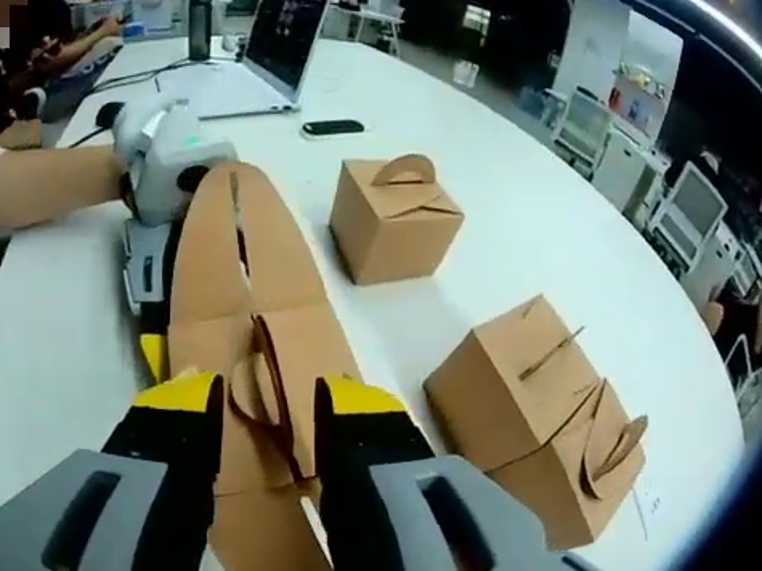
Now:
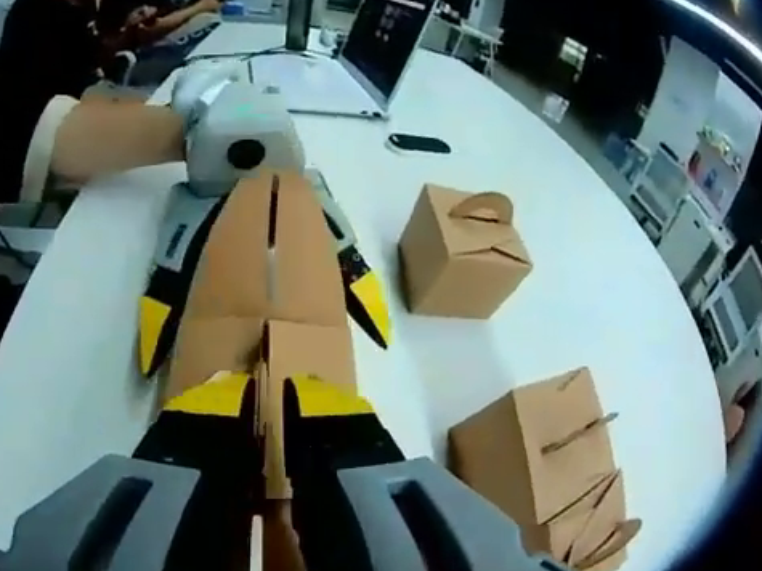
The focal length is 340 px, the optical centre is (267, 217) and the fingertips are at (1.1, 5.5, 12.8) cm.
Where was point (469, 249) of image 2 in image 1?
[398, 211]
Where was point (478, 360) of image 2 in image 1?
[432, 312]
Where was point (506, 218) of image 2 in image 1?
[429, 178]
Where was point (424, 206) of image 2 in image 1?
[346, 182]
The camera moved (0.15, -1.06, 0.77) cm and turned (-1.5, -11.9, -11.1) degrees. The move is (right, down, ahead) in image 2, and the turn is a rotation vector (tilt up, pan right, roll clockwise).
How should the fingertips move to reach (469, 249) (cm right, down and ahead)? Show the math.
Same point in image 1: (398, 211)
Lens distortion: too large to triangulate
Depth ≈ 23.2 cm
Right of the camera ≈ 15.8 cm
Down from the camera ≈ 2.5 cm
From the fingertips = (right, down, depth) − fingertips = (15.8, 2.5, 23.2) − (1.1, 5.5, 12.8) = (14.7, -3.0, 10.4) cm
If I closed now, would that point be between the fingertips? no
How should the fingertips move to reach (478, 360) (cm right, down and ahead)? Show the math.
Same point in image 1: (432, 312)
Lens distortion: too large to triangulate
Depth ≈ 24.6 cm
Right of the camera ≈ 19.3 cm
Down from the camera ≈ 13.0 cm
From the fingertips = (right, down, depth) − fingertips = (19.3, 13.0, 24.6) − (1.1, 5.5, 12.8) = (18.2, 7.5, 11.8) cm
If I closed now, would that point be between the fingertips? no
